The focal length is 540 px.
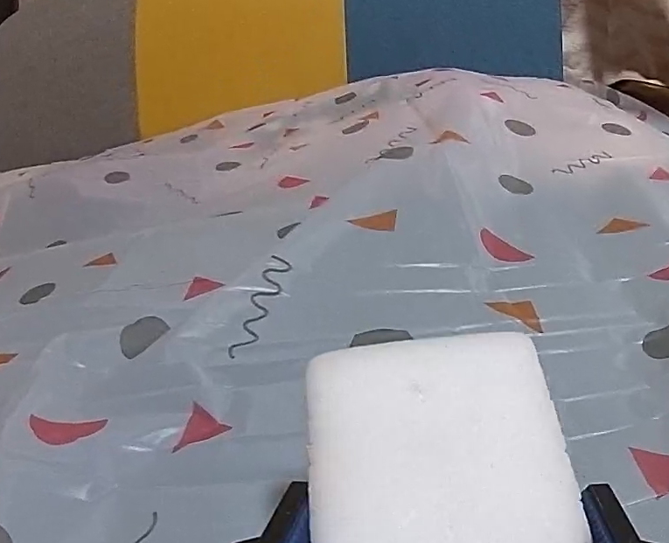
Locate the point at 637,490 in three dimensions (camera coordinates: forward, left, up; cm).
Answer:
(15.5, -10.4, -7.5)

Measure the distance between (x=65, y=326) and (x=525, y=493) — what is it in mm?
294

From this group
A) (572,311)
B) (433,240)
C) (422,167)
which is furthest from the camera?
(422,167)

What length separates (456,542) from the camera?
0.302 ft

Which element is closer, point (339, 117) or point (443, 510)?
point (443, 510)

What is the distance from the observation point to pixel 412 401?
0.12 m

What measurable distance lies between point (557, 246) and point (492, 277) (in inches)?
2.38

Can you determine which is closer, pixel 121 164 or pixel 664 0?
pixel 121 164

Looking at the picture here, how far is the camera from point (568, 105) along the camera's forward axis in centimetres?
53.7

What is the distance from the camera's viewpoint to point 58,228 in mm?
519

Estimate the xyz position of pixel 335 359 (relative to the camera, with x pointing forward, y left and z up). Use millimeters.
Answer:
(130, 0, -21)

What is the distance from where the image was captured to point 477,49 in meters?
0.84

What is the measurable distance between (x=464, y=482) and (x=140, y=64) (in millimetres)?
976

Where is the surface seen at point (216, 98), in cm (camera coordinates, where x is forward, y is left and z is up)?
(89.9, 21.5, 30.4)

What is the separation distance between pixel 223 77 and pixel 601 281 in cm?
78.3

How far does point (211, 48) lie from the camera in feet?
2.87

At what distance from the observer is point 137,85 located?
898mm

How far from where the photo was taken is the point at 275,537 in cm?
9.3

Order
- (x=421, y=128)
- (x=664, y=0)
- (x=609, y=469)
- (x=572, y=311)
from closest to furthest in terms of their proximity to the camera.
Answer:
(x=609, y=469), (x=572, y=311), (x=421, y=128), (x=664, y=0)

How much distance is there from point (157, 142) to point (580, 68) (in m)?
0.85

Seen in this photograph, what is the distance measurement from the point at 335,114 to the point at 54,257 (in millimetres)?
402

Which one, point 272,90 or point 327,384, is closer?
point 327,384

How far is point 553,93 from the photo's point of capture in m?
0.57
